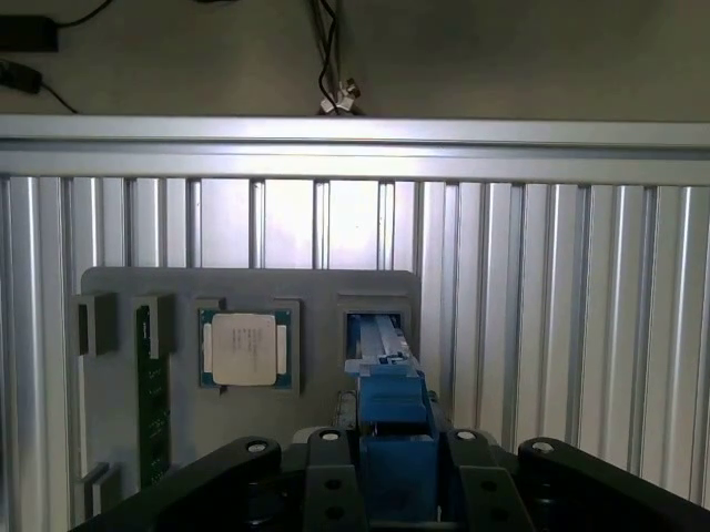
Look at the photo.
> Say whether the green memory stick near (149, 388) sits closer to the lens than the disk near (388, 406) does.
no
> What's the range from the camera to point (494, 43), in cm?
105.5 cm
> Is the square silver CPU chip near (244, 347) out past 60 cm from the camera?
no
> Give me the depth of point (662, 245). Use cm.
26.5 cm
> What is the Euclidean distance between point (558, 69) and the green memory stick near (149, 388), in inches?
45.7 in
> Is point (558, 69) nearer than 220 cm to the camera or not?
yes
